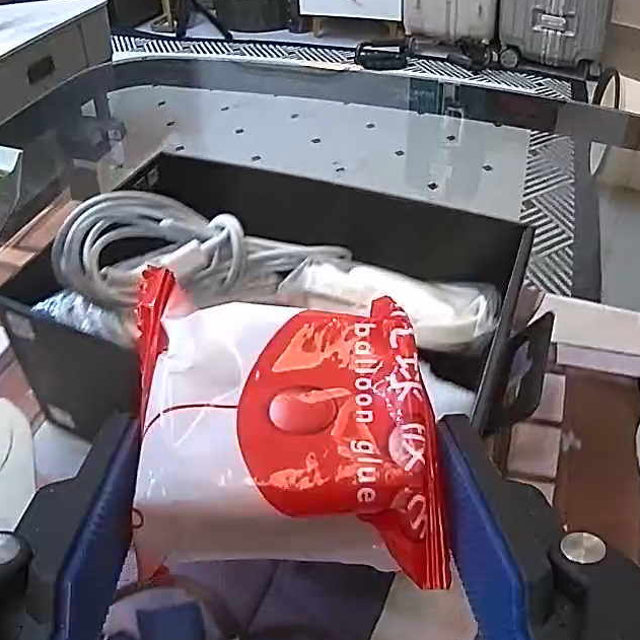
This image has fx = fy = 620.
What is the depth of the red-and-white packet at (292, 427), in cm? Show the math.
True size: about 5.2 cm
Edges: (141, 419), (435, 436)
Apparent size = sqrt((435 - 141)^2 + (436 - 419)^2) = 294 px
Distance = focal length * true size / apparent size = 620 * 5.2 / 294 = 11.0 cm
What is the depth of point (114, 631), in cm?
18.5
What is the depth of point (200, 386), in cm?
11.2
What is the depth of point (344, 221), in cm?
26.7
